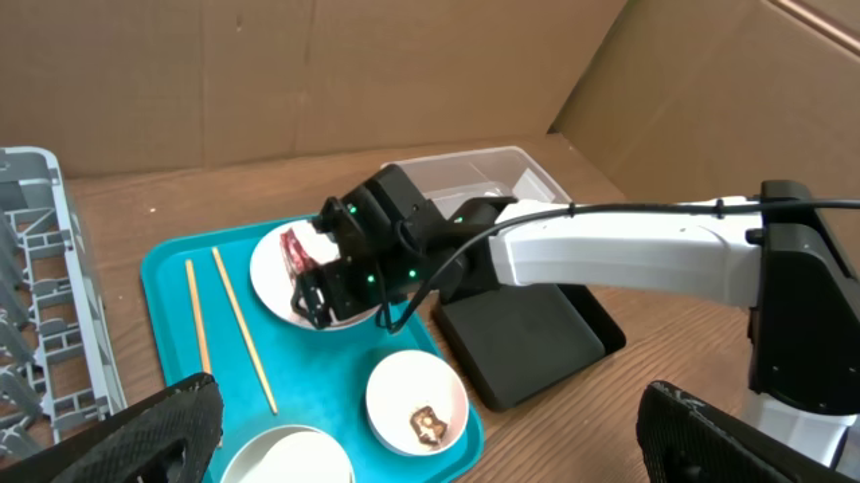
Input: 290 millimetres: is the bowl at x=413, y=383 wider than that? True or false?
Output: false
Input: What is the depth value of the wooden chopstick at x=217, y=254 in millimeters? A rough figure will do. Say it as you would aloud.
Output: five hundred eighty millimetres
